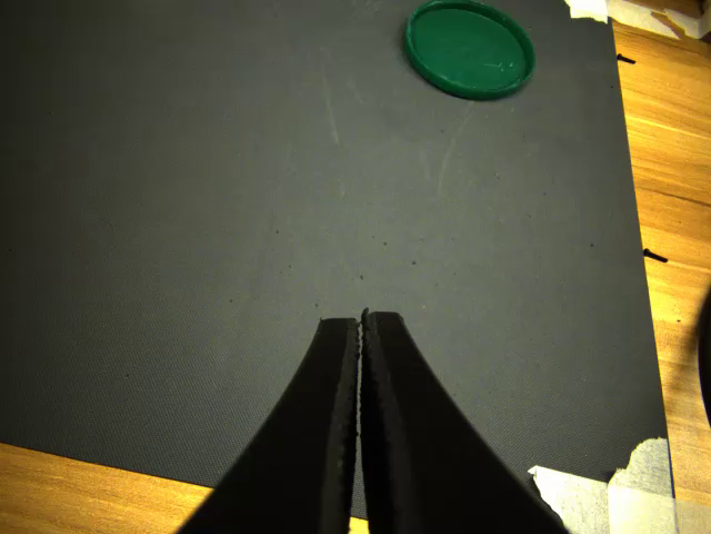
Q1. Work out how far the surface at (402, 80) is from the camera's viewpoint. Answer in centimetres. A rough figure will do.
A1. 37cm

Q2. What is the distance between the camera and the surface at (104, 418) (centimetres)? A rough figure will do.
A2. 26cm

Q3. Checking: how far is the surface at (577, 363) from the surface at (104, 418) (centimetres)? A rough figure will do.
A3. 20cm

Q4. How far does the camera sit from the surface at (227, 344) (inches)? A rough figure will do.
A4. 11in

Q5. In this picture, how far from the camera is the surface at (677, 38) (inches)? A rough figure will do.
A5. 17in

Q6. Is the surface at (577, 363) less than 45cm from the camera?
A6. yes

